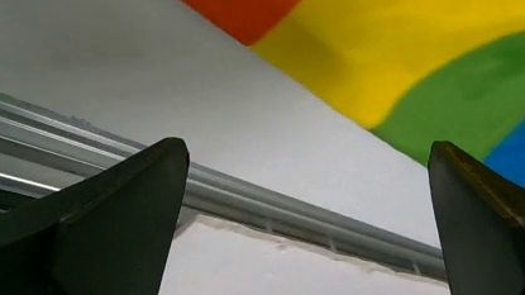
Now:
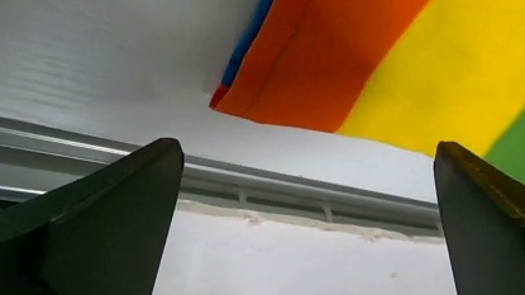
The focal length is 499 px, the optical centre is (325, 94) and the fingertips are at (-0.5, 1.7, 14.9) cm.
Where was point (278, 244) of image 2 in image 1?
[298, 270]
